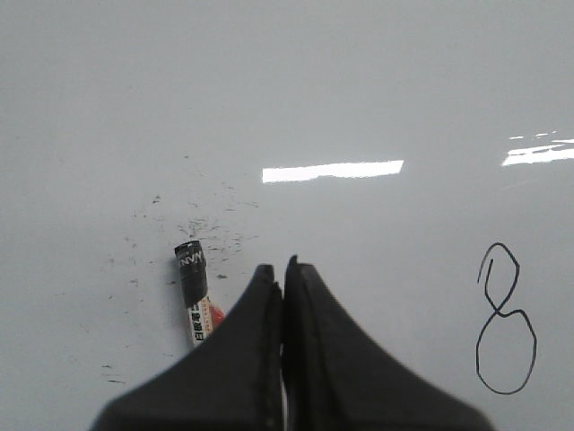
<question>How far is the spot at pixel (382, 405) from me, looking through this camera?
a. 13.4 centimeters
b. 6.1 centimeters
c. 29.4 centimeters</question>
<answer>b</answer>
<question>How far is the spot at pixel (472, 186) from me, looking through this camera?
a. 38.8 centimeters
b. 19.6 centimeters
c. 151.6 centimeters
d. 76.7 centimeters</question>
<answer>a</answer>
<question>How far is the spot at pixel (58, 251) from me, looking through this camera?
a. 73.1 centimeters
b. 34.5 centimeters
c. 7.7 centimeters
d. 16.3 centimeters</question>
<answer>b</answer>
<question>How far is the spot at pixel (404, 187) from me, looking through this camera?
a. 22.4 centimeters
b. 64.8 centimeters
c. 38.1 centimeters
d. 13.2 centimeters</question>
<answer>c</answer>
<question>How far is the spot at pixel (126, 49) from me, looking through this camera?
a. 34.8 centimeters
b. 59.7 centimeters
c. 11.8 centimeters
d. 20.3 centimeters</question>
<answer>a</answer>
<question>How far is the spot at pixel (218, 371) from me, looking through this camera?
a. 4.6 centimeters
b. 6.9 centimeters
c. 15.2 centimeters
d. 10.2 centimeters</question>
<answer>b</answer>
